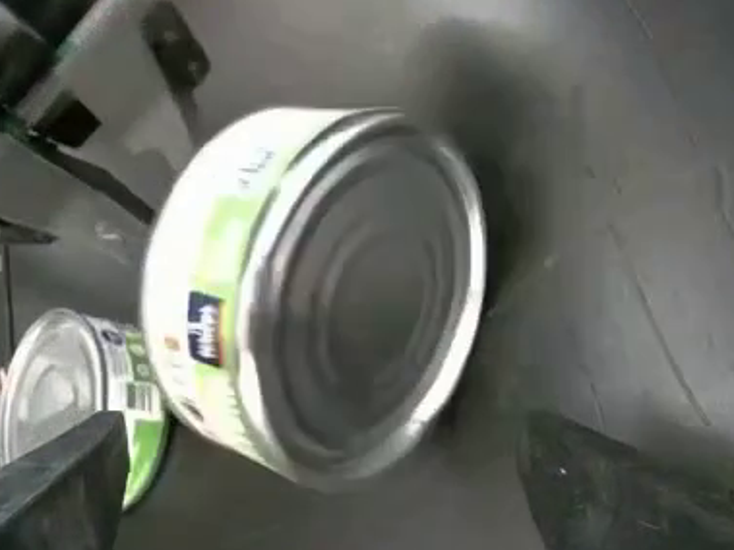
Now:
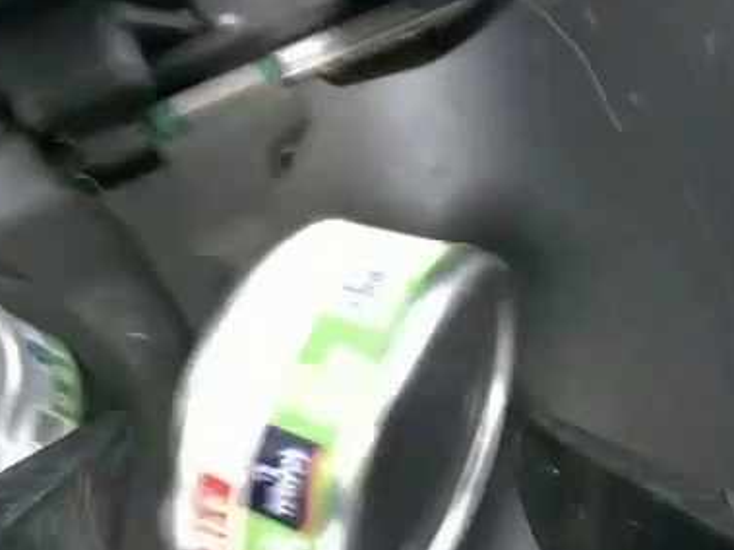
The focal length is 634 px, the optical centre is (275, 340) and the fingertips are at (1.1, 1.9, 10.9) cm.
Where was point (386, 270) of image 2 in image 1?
[273, 148]
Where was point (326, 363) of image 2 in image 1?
[223, 234]
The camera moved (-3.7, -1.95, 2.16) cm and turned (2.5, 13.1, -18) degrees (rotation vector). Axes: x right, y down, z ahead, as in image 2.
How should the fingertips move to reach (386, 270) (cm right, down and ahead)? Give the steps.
In image 1: (273, 148)
Lens distortion: small
With the camera's turn undone = (273, 148) rotated by (-2.5, -13.1, 18) degrees = (185, 161)
Parallax in x = 185 - 386 = -201 px
Pixels from centre = 185 - 275 = -90 px
Depth = (focal length · move right - pixels from centre · move ahead) / parallax = (634 · (-3.7) - (-90) · 2.16) / (-201) = (-2345.8 - (-194.4)) / (-201) = -2151.4 / (-201) = 10.7 cm
Right of the camera = (x - centre x) · depth / focal length = (386 - 275) · 10.7 / 634 = 1.9 cm
Down from the camera = (y - centre y) · depth / focal length = (270 - 340) · 10.7 / 634 = -1.2 cm
Offset = (right, down, depth) - fingertips = (1.9, -1.2, 10.7) - (1.1, 1.9, 10.9) = (0.8, -3.1, -0.2) cm
Would closing now pinch that exact spot? no
